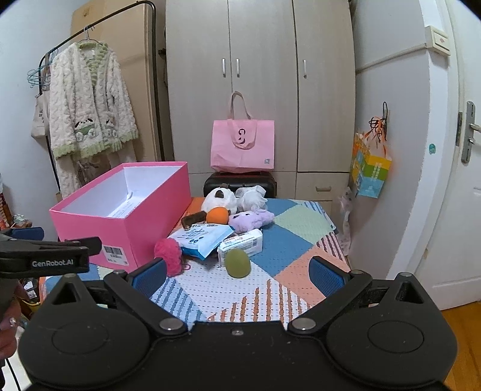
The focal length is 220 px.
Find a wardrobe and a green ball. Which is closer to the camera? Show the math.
Wardrobe: pixel (286, 53), depth ≈ 95.8 cm
Green ball: pixel (237, 262), depth ≈ 33.2 cm
Compare the depths: 33.2 < 95.8
Closer to the camera: green ball
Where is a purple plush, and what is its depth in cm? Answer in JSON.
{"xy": [244, 222], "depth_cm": 40.6}
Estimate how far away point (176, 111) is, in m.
1.133
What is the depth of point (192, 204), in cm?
57.8
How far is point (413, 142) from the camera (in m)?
0.588
